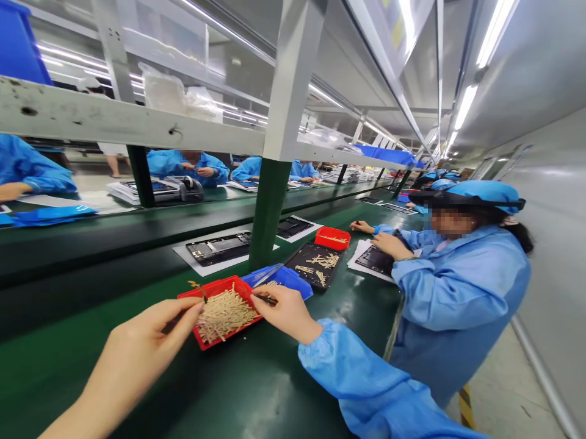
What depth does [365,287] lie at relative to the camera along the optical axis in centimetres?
54.2

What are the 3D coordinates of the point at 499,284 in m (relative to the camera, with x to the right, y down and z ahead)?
(0.453, 0.189, 0.396)

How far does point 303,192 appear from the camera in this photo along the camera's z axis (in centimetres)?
176.3

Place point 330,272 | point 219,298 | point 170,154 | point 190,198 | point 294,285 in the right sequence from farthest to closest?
point 170,154 > point 190,198 > point 330,272 > point 294,285 > point 219,298

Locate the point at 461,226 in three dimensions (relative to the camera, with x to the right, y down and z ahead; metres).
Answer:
(0.513, 0.029, 0.555)

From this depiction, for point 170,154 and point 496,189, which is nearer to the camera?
point 496,189

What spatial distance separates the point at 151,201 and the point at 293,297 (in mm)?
858

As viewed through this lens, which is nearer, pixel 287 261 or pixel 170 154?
pixel 287 261

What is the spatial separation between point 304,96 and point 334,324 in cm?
49.2

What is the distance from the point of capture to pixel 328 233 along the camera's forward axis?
2.566 ft

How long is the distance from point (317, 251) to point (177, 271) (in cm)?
42.6

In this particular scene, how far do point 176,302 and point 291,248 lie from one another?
1.556ft

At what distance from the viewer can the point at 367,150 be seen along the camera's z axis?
1782 millimetres

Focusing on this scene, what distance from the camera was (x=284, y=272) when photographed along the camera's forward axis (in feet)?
1.652

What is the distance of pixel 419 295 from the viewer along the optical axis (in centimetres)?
41.7

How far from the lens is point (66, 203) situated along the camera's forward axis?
0.843 metres

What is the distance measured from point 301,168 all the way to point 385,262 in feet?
6.306

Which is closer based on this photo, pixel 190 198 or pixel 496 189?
pixel 496 189

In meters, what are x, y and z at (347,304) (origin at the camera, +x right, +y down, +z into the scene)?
(0.137, 0.283, 0.468)

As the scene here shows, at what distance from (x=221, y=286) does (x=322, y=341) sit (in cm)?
26.0

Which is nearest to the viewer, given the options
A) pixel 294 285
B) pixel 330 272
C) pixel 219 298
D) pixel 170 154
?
pixel 219 298

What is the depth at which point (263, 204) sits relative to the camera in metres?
0.402

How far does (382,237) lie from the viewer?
60.1 centimetres
